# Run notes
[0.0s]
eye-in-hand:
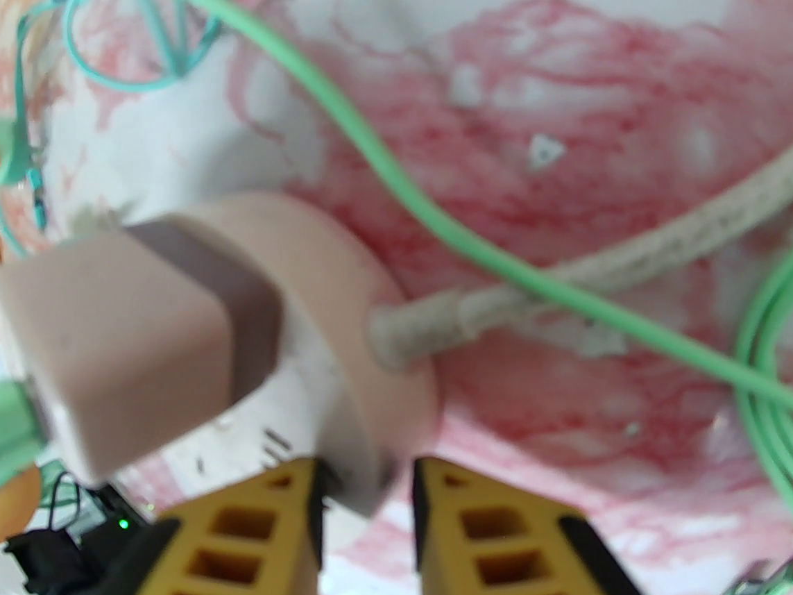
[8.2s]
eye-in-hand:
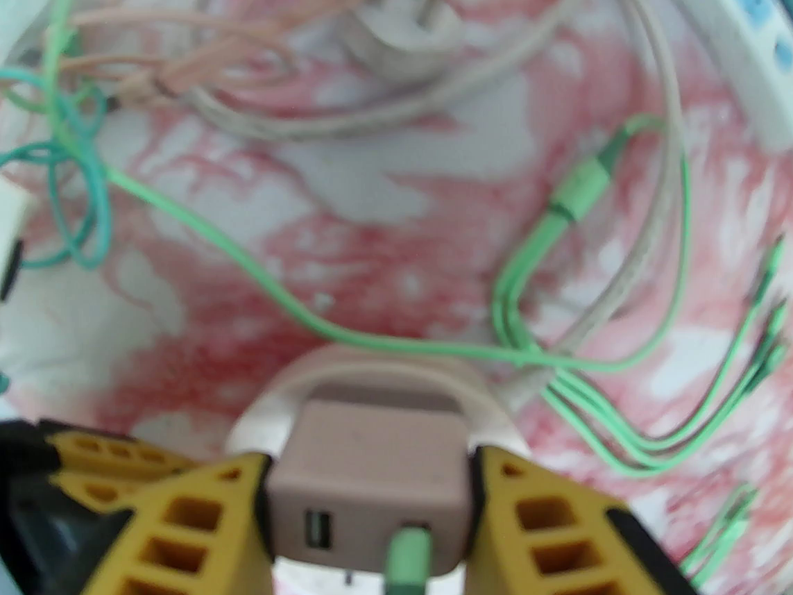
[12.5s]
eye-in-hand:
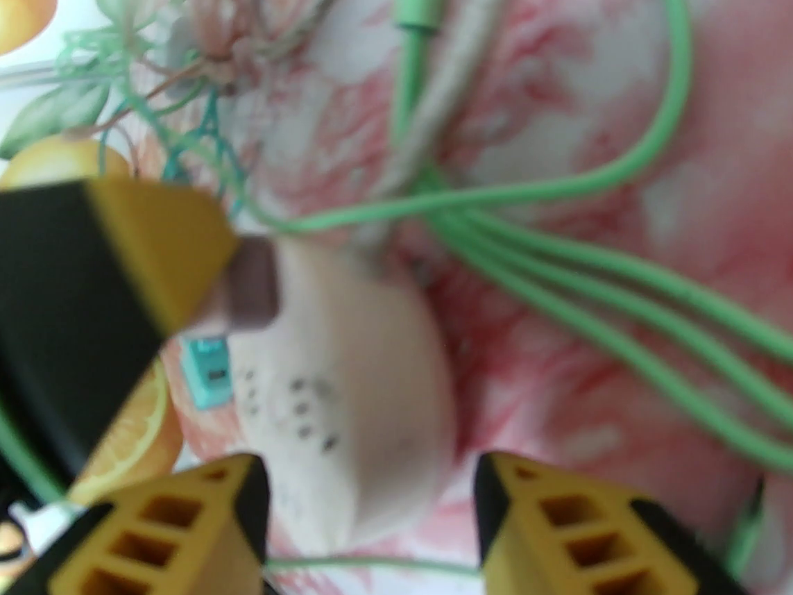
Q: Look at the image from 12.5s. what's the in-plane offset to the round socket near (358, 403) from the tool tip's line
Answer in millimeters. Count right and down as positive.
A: [-5, -16]
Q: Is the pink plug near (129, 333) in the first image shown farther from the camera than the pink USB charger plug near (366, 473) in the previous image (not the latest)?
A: No.
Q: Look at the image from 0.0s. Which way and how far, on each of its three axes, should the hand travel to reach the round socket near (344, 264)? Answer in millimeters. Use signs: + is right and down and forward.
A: [-8, -42, 22]
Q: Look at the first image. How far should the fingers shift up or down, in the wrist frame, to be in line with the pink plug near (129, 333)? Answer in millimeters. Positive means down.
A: -48
